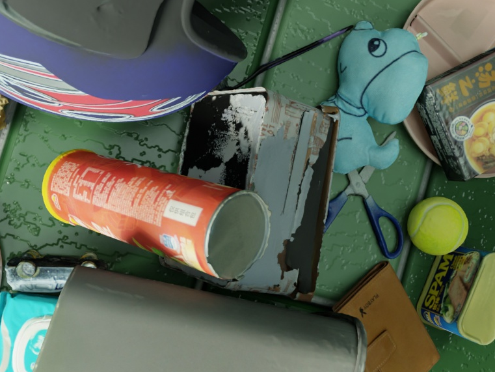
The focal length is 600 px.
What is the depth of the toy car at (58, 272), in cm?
56.1
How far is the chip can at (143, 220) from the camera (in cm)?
49.9
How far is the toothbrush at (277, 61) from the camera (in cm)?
63.5
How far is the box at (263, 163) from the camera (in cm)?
57.3
